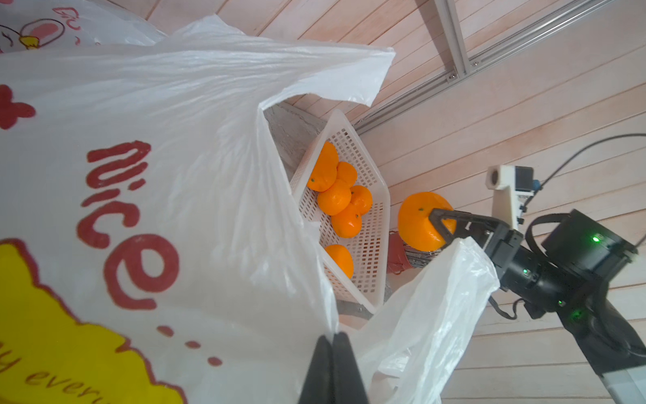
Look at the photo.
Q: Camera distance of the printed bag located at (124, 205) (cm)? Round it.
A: approx. 13 centimeters
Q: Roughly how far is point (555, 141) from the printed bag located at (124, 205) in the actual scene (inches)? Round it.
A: approx. 32 inches
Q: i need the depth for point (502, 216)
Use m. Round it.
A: approx. 0.34 meters
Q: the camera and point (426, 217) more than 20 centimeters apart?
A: yes
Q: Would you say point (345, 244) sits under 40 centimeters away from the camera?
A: no
